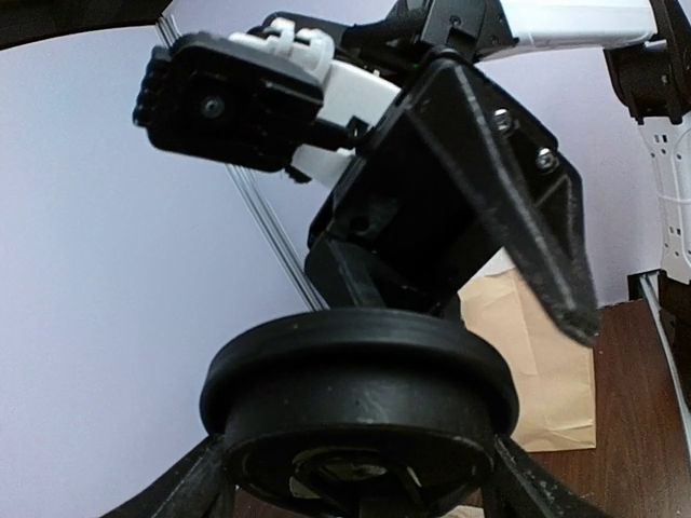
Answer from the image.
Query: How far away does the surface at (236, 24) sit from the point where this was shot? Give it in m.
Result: The depth is 0.636 metres.
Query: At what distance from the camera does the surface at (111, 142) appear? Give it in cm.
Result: Roughly 57.1 centimetres.
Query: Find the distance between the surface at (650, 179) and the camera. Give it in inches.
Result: Roughly 18.1 inches from the viewpoint.
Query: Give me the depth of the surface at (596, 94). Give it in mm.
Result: Approximately 440 millimetres.
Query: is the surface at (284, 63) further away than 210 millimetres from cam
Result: no
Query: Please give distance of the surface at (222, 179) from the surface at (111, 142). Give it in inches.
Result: About 10.9 inches apart.
